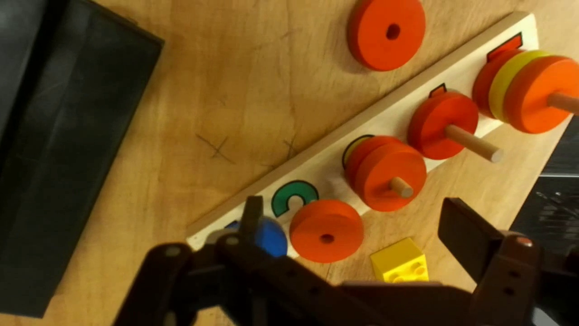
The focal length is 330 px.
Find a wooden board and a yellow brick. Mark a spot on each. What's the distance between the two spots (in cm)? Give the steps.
Wooden board: pixel (334, 168), depth ~ 17.8 cm
Yellow brick: pixel (398, 260), depth ~ 22.3 cm
Offset in the image plane ~ 7.9 cm
Depth offset = 22.3 - 17.8 = 4.5 cm
Total distance = sqrt(offset in the image plane**2 + depth offset**2) = sqrt(7.9**2 + 4.5**2) = 9.1 cm
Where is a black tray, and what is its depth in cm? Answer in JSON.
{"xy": [81, 149], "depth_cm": 13.8}
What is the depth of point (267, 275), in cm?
9.0
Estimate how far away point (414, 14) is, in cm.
15.3
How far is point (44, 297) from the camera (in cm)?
16.4
